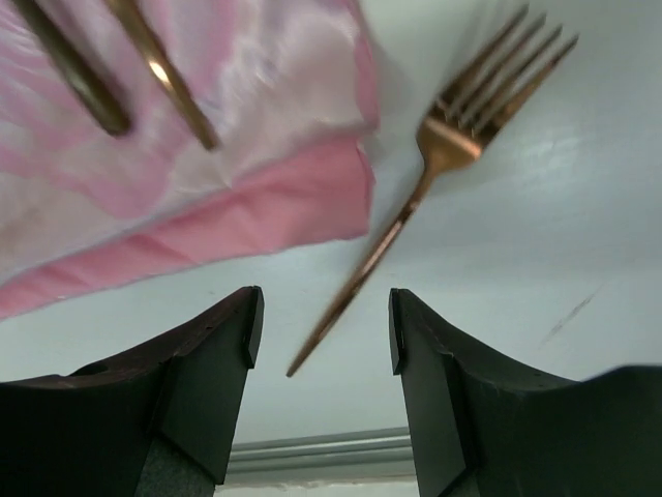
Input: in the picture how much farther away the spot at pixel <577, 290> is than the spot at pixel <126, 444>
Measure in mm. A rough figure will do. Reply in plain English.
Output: The depth of the spot at pixel <577, 290> minus the depth of the spot at pixel <126, 444> comes out to 125 mm.
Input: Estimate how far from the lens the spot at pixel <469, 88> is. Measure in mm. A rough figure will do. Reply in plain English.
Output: The estimated depth of the spot at pixel <469, 88> from the camera is 145 mm.
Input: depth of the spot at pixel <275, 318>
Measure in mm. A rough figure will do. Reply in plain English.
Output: The estimated depth of the spot at pixel <275, 318> from the camera is 226 mm.
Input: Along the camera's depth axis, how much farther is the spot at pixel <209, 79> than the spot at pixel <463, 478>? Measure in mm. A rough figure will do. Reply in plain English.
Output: From the camera, the spot at pixel <209, 79> is more distant than the spot at pixel <463, 478> by 80 mm.
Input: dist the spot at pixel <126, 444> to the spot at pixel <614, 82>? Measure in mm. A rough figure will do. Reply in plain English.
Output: The segment joining the spot at pixel <126, 444> and the spot at pixel <614, 82> has a length of 174 mm.
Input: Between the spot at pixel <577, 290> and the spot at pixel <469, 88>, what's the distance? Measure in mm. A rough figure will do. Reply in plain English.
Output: Measured point to point, the spot at pixel <577, 290> and the spot at pixel <469, 88> are 109 mm apart.
